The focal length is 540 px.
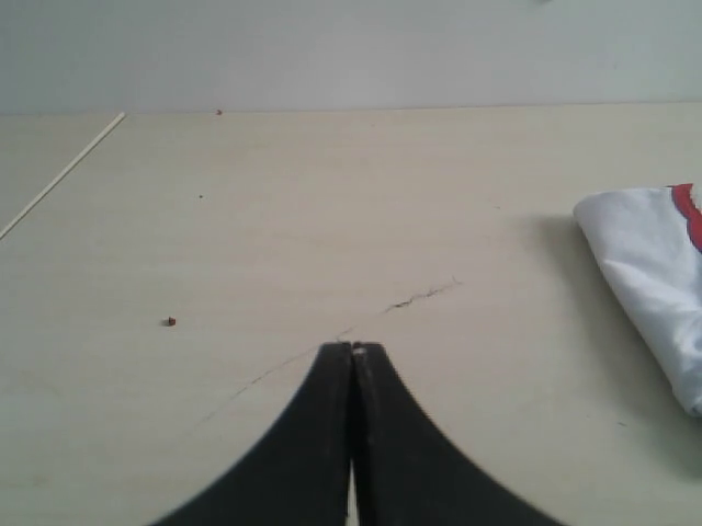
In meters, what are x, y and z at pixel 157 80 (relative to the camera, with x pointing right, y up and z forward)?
(-0.233, 0.192, 0.661)

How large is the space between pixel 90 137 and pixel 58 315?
31.9cm

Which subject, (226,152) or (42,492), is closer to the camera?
(42,492)

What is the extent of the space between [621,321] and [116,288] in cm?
35.8

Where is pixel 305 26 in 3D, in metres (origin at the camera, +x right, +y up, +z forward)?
(-0.049, 0.237, 0.606)

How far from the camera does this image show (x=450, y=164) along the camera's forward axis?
54.2cm

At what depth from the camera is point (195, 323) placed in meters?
0.38

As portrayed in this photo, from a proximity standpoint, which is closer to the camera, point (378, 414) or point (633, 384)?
point (378, 414)

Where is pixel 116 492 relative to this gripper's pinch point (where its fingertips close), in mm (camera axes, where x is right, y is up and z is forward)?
(-121, -99, 160)

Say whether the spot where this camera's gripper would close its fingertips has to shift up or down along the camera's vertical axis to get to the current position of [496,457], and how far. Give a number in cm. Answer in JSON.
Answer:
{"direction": "down", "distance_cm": 8.2}

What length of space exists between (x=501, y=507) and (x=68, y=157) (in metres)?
0.64

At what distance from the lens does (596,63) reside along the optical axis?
612 millimetres

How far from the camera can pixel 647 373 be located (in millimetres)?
320

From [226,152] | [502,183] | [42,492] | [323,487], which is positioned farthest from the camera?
[226,152]

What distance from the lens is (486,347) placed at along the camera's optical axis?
34.3 centimetres

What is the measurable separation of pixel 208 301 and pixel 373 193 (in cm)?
18.9

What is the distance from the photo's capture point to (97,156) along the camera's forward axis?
23.63 inches

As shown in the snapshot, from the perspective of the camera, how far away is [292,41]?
0.62 metres

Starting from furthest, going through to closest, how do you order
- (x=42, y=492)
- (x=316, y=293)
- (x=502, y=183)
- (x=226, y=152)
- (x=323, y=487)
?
1. (x=226, y=152)
2. (x=502, y=183)
3. (x=316, y=293)
4. (x=42, y=492)
5. (x=323, y=487)

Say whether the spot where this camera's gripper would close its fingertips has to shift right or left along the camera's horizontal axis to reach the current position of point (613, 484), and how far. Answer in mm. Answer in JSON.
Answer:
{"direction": "right", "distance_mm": 128}

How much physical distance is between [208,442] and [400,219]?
244mm

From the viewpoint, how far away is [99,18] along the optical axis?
61.5 centimetres

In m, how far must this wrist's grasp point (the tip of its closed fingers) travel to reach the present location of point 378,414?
0.04

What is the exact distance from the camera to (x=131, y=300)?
40.1 cm

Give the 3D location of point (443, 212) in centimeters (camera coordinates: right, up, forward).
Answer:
(8.3, 2.3, 47.3)

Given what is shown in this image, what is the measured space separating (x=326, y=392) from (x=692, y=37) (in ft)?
2.18

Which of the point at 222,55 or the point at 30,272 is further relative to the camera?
the point at 222,55
